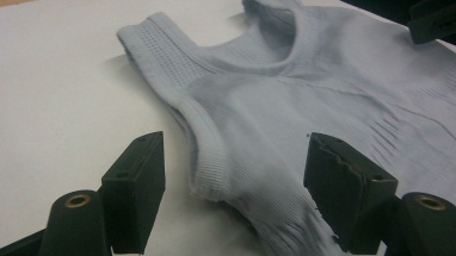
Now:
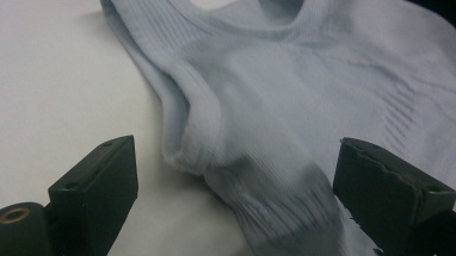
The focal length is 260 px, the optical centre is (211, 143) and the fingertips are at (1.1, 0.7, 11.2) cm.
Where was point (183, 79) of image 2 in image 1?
[190, 114]
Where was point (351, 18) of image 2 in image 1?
[340, 50]
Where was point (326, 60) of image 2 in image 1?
[319, 90]
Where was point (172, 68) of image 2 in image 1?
[180, 104]
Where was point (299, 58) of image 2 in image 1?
[294, 90]
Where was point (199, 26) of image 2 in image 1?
[204, 67]
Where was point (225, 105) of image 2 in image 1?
[227, 138]
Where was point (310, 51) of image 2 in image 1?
[304, 83]
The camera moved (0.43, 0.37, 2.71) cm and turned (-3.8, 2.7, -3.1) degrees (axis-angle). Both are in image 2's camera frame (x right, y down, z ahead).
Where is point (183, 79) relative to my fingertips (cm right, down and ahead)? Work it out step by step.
Match in image 1: (190, 114)
Lens distortion: small
Without the rotation = (190, 114) rotated by (3.8, -2.7, 3.1) degrees = (179, 95)
Disparity in y = 95 - 79 = 16 px
Pixels from centre = 95 - 143 = -48 px
Depth = (focal length * move down - pixels from centre * move ahead) / disparity = (260 * 0.37 - (-48) * 2.71) / 16 = (96.2 - (-130.08)) / 16 = 226.28 / 16 = 14.1 cm
Right of the camera = (x - centre x) * depth / focal length = (183 - 211) * 14.1 / 260 = -1.5 cm
Down from the camera = (y - centre y) * depth / focal length = (79 - 143) * 14.1 / 260 = -3.5 cm
From the fingertips = (right, down, depth) - fingertips = (-1.5, -3.5, 14.1) - (1.1, 0.7, 11.2) = (-2.6, -4.2, 2.9) cm
Is that point where the fingertips would close? no
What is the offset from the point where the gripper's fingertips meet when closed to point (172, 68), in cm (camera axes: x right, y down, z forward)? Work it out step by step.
Match in image 1: (180, 104)
Lens distortion: small
Without the rotation = (180, 104) rotated by (3.8, -2.7, 3.1) degrees = (170, 84)
Disparity in y = 84 - 68 = 16 px
Pixels from centre = 84 - 143 = -59 px
Depth = (focal length * move down - pixels from centre * move ahead) / disparity = (260 * 0.37 - (-59) * 2.71) / 16 = (96.2 - (-159.89)) / 16 = 256.09 / 16 = 16.0 cm
Right of the camera = (x - centre x) * depth / focal length = (172 - 211) * 16.0 / 260 = -2.4 cm
Down from the camera = (y - centre y) * depth / focal length = (68 - 143) * 16.0 / 260 = -4.6 cm
From the fingertips = (right, down, depth) - fingertips = (-2.4, -4.6, 16.0) - (1.1, 0.7, 11.2) = (-3.5, -5.3, 4.8) cm
Is that point where the fingertips would close? no
